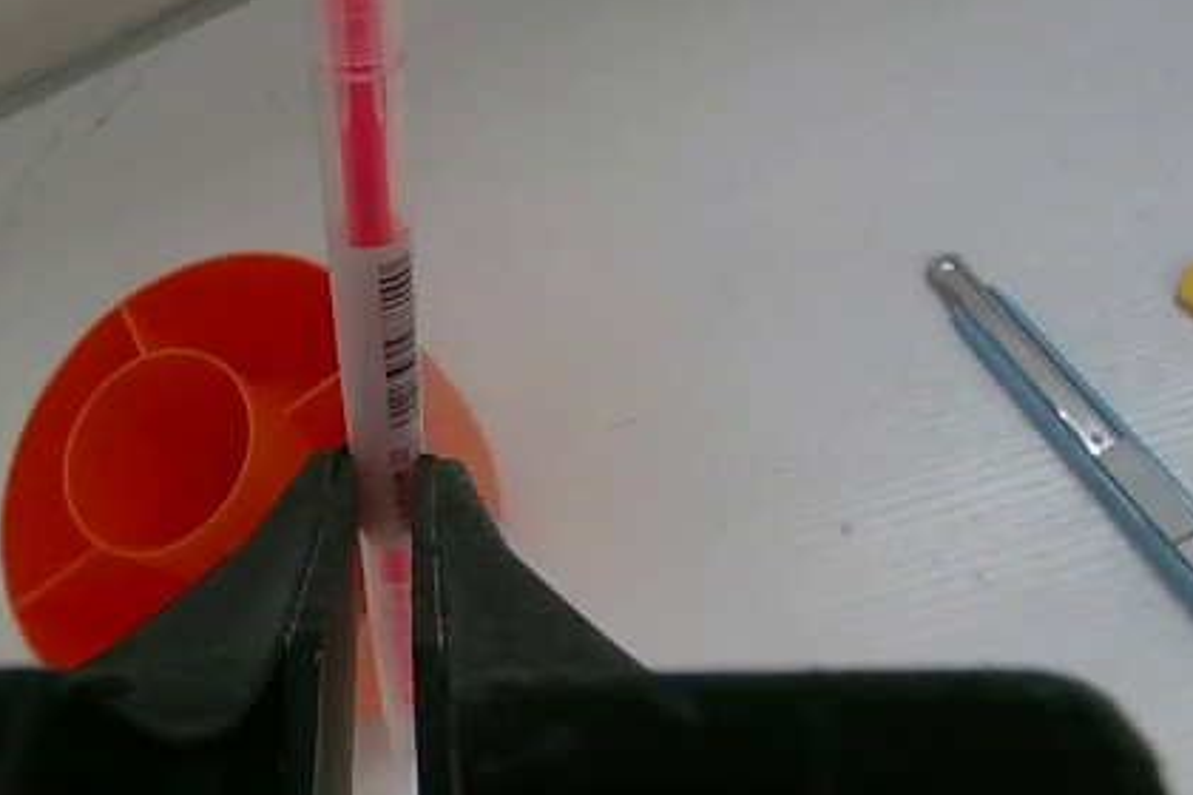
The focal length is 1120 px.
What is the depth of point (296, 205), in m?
0.48
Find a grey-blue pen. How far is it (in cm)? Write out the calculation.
Pixel: (1100, 458)
Edges: (1072, 470), (1124, 422)
Span in pixels = √((1124 - 1072)² + (470 - 422)²) = 71 px
Physical span ≈ 2.1 cm
Depth = focal length × physical span / span in pixels = 1120 × 2.1 / 71 = 33.1 cm
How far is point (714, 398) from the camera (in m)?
0.39
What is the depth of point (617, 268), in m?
0.42
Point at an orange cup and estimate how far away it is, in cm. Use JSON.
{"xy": [41, 515], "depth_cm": 35.7}
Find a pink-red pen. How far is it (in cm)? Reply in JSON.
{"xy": [362, 86], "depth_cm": 11.2}
